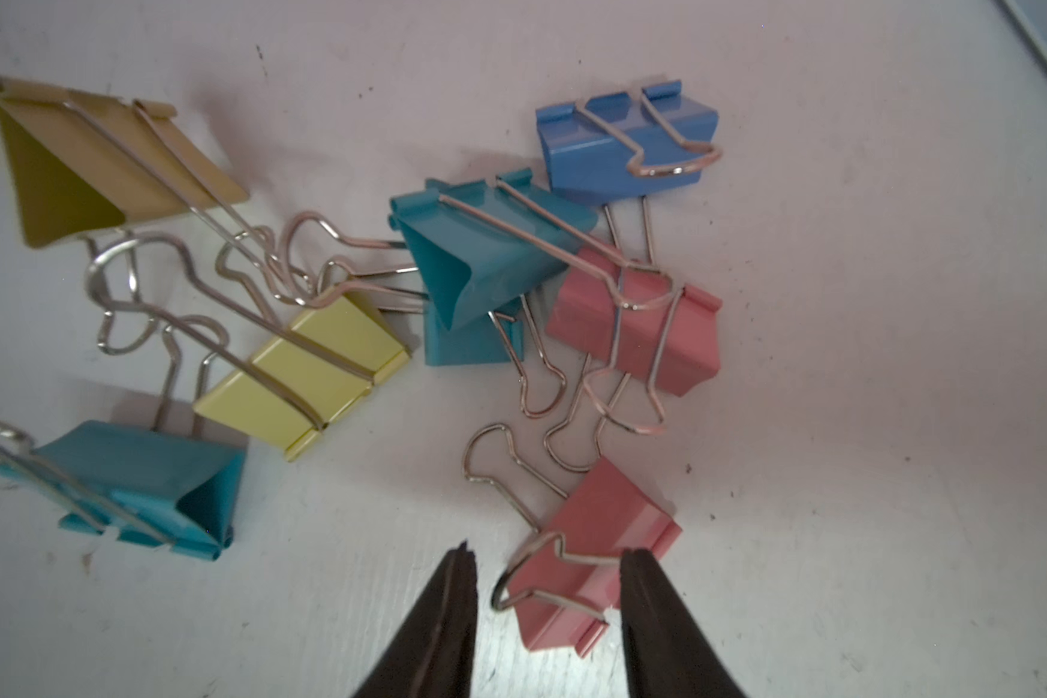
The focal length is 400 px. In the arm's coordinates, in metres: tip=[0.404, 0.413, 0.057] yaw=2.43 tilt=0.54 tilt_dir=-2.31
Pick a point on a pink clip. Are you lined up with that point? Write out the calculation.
Pink clip: pixel (598, 514)
Where the gripper would land: (559, 521)
Offset right in the picture ≈ 0.013 m
Offset up in the picture ≈ 0.003 m
Picture right, in the arm's axes = (cos(yaw), sin(yaw)) = (cos(2.43), sin(2.43)) = (-0.757, 0.653)
Picture up, in the arm's axes = (-sin(yaw), cos(yaw)) = (-0.653, -0.757)
Move = offset right × picture right + offset up × picture up = 0.013 × (-0.757, 0.653) + 0.003 × (-0.653, -0.757) = (-0.012, 0.006) m
New position = tip + move = (0.404, 0.413) + (-0.012, 0.006) = (0.392, 0.419) m
Length of the move = √((-0.012)² + 0.006²) = 0.013 m
Lined up (within 0.02 m)? 0.013 < 0.02, so yes
